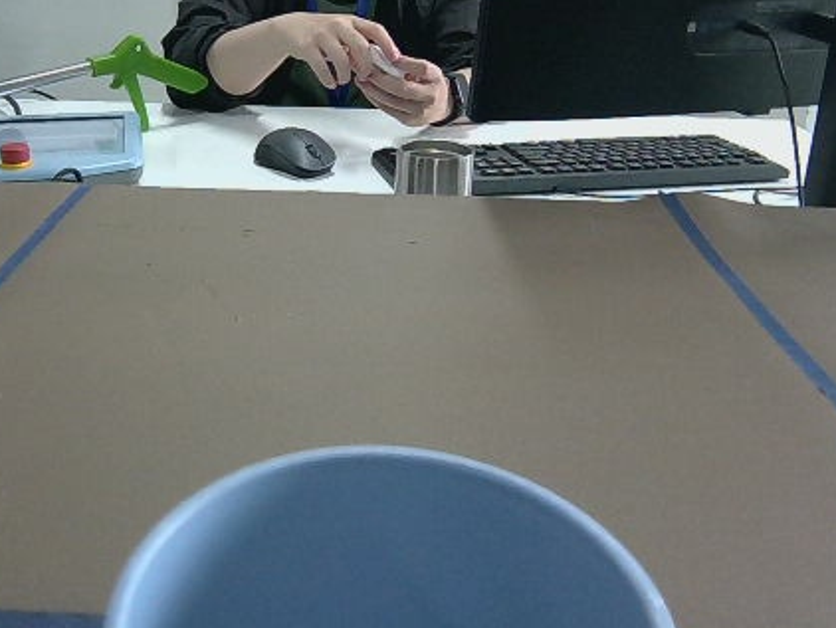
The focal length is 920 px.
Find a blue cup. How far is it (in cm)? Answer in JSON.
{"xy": [347, 577], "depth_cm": 16.9}
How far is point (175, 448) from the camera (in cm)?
35.0
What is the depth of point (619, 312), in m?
0.469
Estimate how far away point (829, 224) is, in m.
0.593
